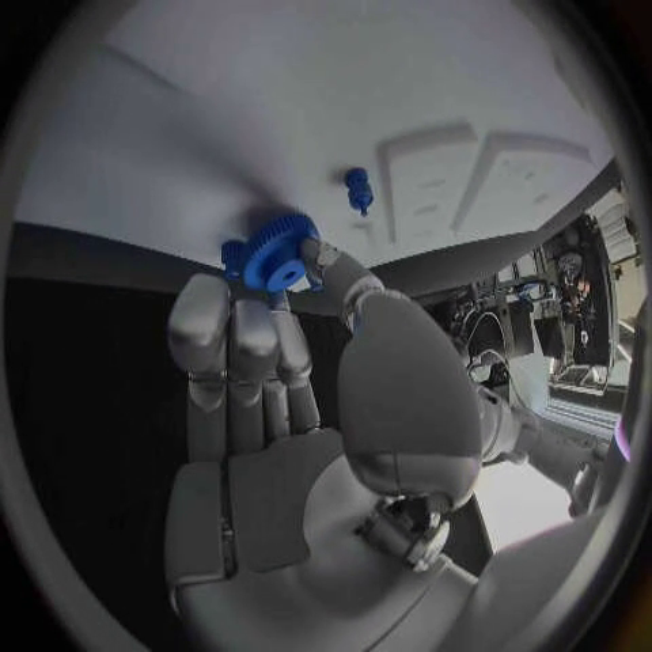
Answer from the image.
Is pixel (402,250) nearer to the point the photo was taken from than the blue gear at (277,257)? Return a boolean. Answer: False
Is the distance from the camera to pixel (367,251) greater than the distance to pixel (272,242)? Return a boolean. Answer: True
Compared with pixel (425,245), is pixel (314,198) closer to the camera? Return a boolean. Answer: True
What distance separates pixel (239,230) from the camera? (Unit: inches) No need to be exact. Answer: Approx. 5 inches.
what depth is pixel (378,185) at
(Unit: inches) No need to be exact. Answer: Approx. 4 inches.
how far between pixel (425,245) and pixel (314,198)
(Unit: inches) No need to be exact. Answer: Approx. 6 inches.
